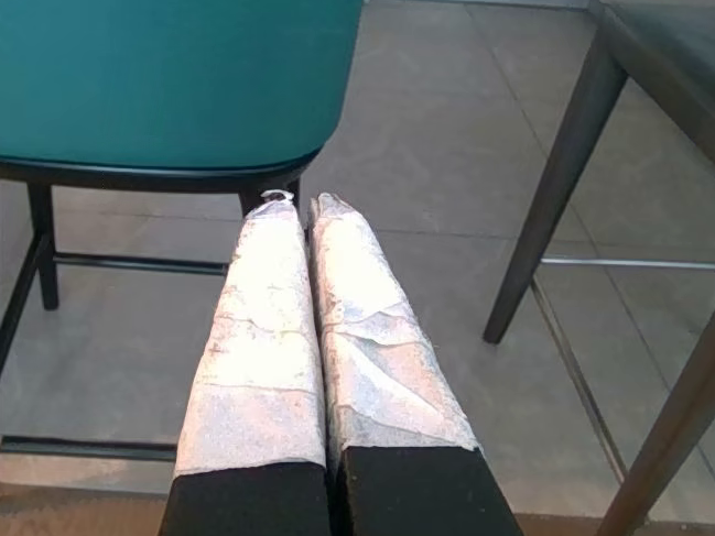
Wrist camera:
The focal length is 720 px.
In this image, the depth of the surface at (100,398) is roughly 102 centimeters.
As far as I can tell, the teal backrest seen at (84,8) is 42 centimeters from the camera.
The Euclidean distance from the surface at (100,398) to the teal backrest seen at (84,8) measures 73 centimeters.
The segment joining the surface at (478,285) and the surface at (440,269) has a length of 8 centimeters.
Between the surface at (245,184) and the surface at (679,201), the nearer to the camera turns out to be the surface at (245,184).
In this image, the depth of the surface at (487,154) is roughly 172 centimeters.
Straight-line distance, the surface at (679,201) to the surface at (487,154): 41 centimeters.
